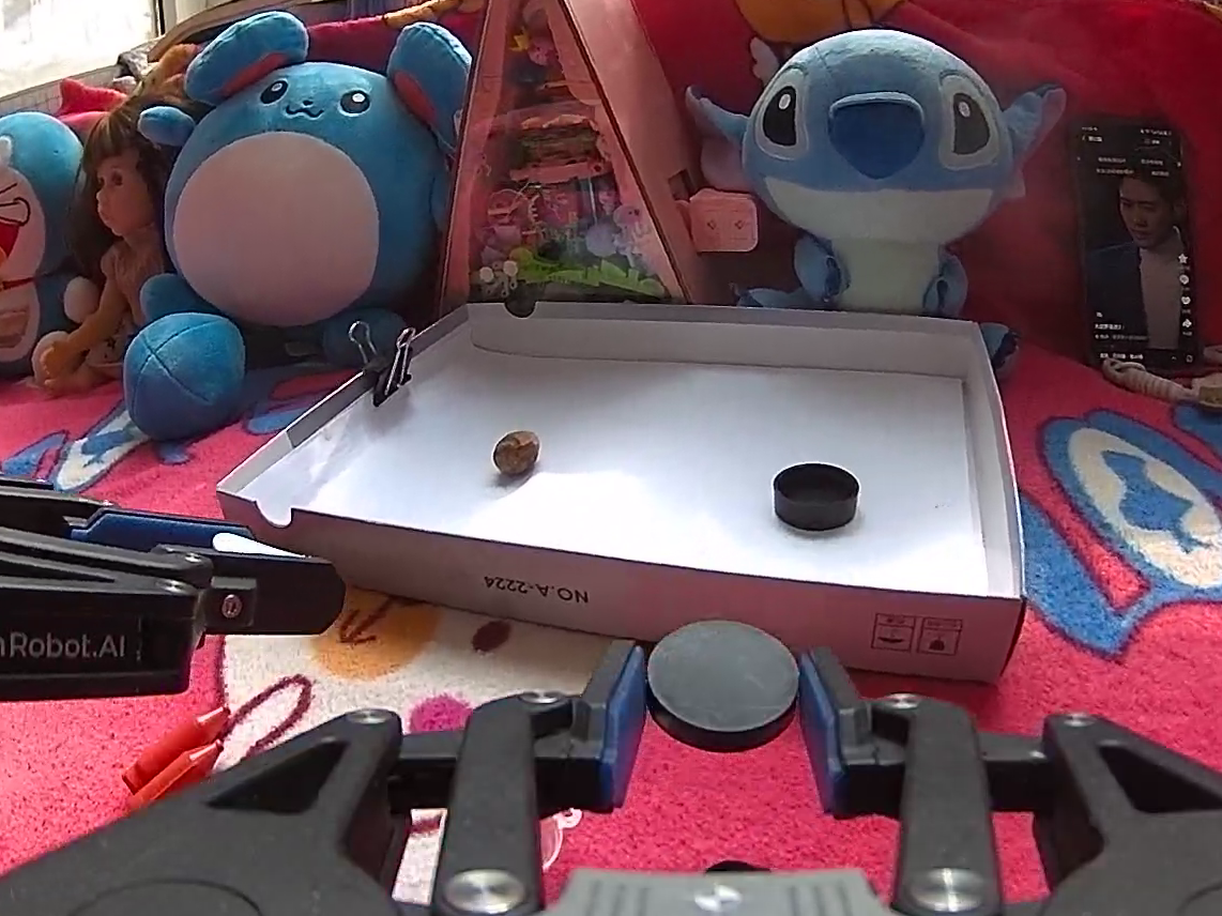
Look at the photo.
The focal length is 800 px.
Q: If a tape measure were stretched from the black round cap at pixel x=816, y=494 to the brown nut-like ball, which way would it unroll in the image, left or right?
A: Left.
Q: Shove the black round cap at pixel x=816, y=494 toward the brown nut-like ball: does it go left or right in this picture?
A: Left.
